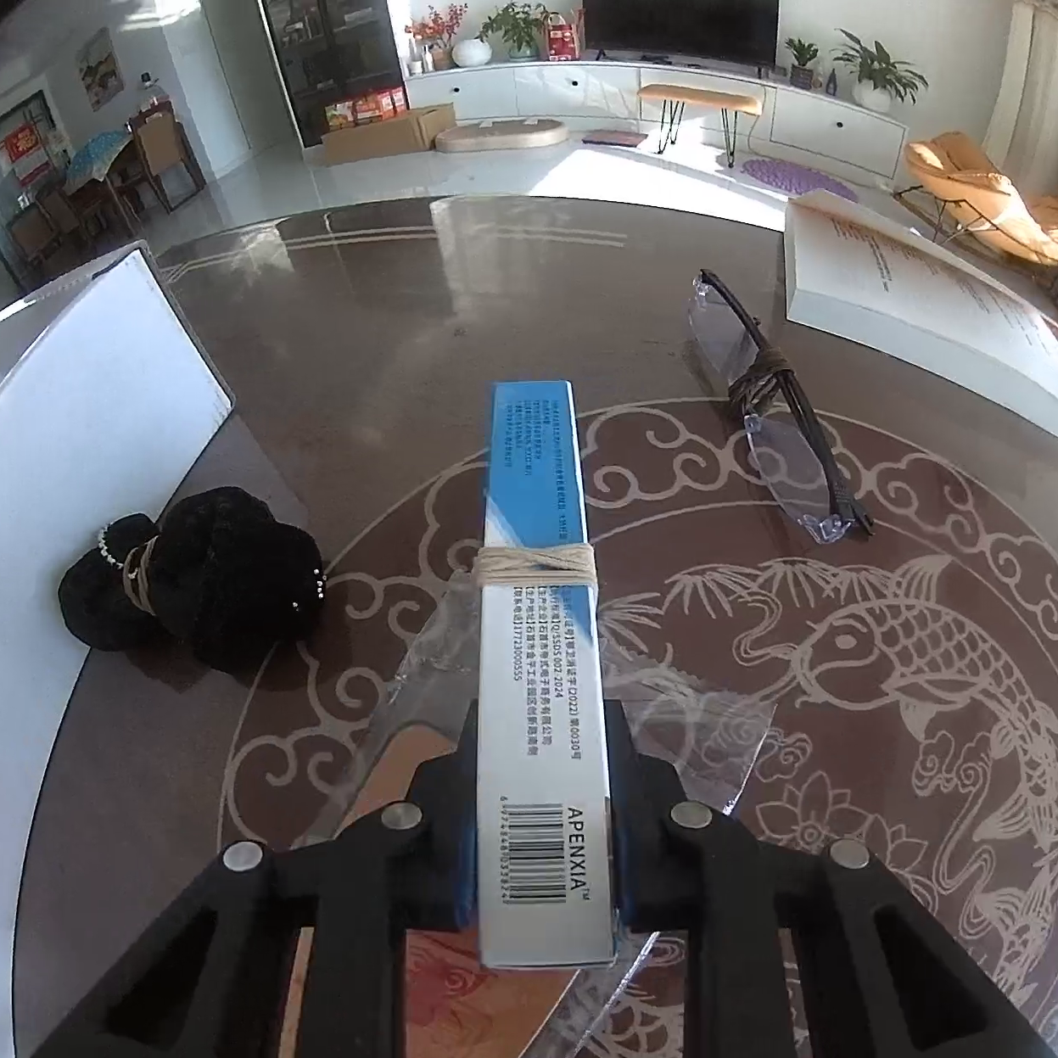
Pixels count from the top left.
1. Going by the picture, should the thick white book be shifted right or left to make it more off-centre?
right
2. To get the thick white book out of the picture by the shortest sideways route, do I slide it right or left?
right
